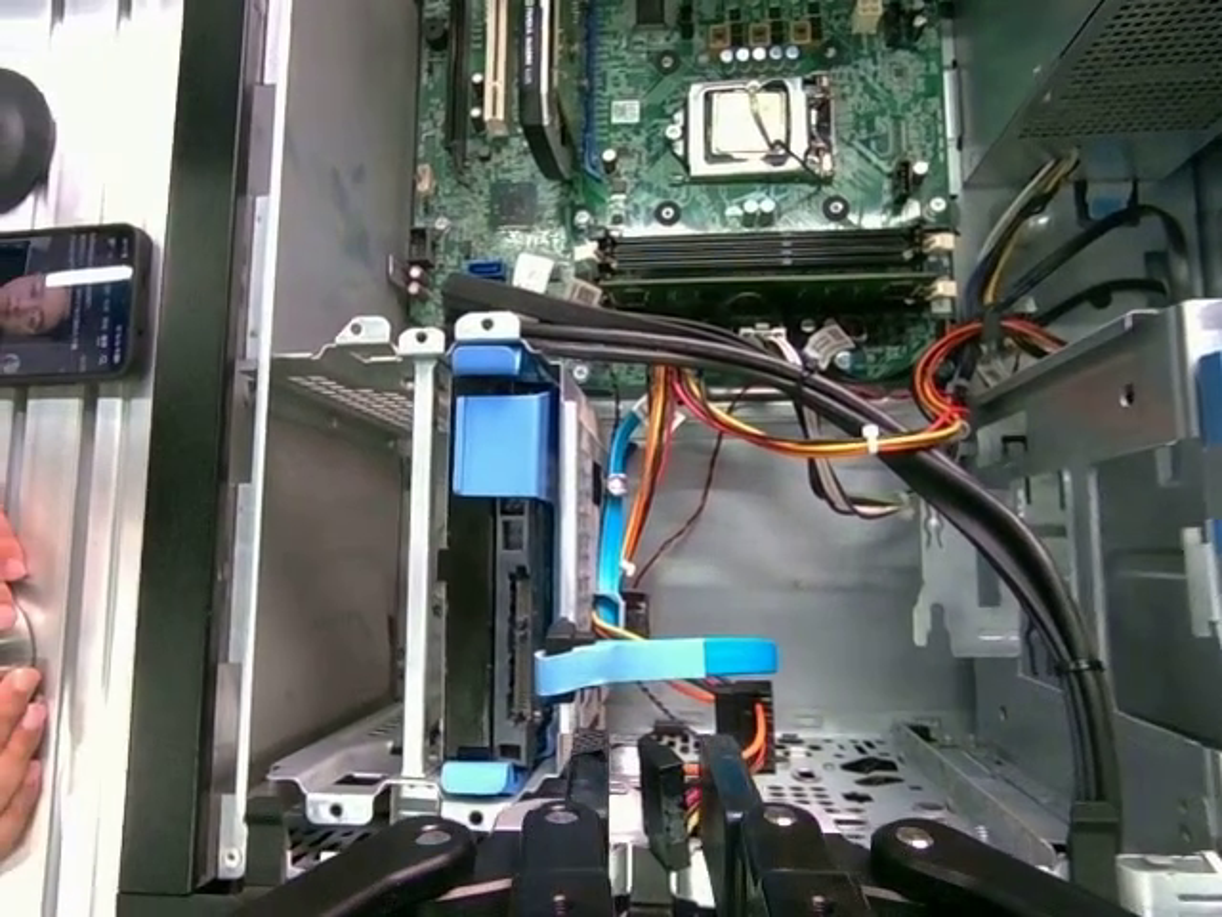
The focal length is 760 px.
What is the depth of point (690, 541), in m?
0.34
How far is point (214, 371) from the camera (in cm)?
18.7
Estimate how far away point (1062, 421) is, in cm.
23.4
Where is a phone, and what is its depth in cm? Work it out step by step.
Location: (73, 281)
Endpoints: (76, 228), (76, 381)
Size in pixels = 381 - 228 = 153 px
Physical size ≈ 7.8 cm
Depth = focal length * physical size / size in pixels = 760 * 7.8 / 153 = 38.7 cm
